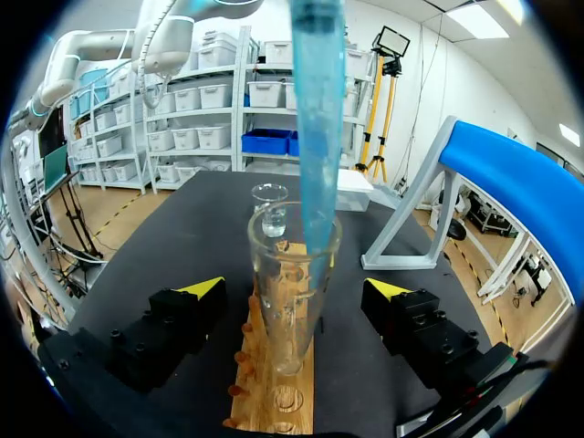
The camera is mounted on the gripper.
Input: In this picture, how far from the camera is the point at (133, 186)? Report lengths in m.
Output: 1.90 meters, roughly.
Input: Distance of the point at (444, 280) from the lens? Report lengths in m.
Output: Its depth is about 0.28 meters.
Input: Determine whether the point at (247, 216) is positioned at a distance of less than 0.8 meters from the camera.
Output: Yes.
Input: Is the separation between the point at (413, 107) and the camera under 3.2 meters?
Output: Yes.
Input: Under 1 meter from the camera, the point at (149, 177)?
Output: No.
